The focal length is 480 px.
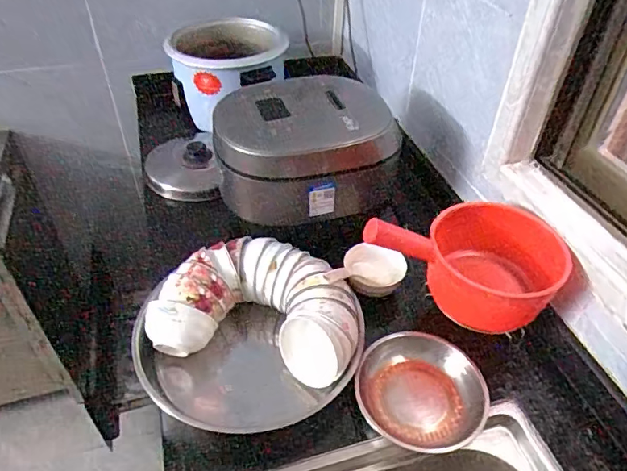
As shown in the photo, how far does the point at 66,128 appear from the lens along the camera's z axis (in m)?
1.424

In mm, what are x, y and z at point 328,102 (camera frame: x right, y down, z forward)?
(26, -232, 848)

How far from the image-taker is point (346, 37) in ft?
4.577

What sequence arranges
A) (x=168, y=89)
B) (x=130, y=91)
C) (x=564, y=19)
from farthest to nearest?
(x=130, y=91), (x=168, y=89), (x=564, y=19)

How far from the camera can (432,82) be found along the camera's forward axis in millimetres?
1009

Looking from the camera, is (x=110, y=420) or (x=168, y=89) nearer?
(x=168, y=89)

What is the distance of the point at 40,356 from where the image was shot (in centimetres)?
139.6

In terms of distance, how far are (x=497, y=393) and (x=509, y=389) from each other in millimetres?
19

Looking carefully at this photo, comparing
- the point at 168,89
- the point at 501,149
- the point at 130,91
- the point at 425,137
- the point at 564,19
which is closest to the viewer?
the point at 564,19

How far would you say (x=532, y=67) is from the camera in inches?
29.02

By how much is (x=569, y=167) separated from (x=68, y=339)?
140.9 centimetres

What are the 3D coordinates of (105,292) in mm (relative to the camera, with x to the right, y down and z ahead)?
(-669, 183, 1558)

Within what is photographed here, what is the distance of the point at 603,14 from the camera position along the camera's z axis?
2.198ft

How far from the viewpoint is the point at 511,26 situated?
30.71 inches

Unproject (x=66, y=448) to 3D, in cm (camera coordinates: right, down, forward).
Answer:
(-72.5, 62.5, 142.3)

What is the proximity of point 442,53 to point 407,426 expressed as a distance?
70.0cm

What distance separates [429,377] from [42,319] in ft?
4.053

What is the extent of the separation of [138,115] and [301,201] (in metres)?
0.833

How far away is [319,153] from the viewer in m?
0.780

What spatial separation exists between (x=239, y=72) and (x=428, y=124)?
442 mm

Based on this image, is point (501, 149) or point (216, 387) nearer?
point (216, 387)

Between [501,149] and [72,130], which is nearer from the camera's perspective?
[501,149]

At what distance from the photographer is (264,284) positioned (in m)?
0.771
